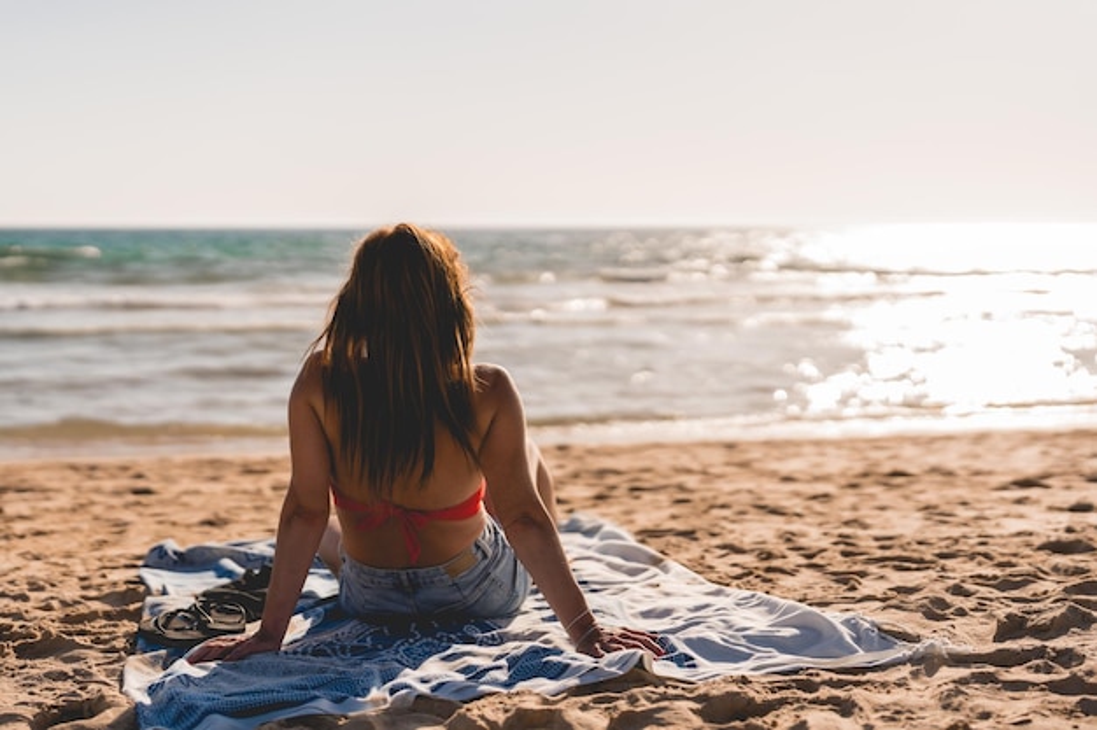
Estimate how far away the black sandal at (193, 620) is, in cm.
399.8
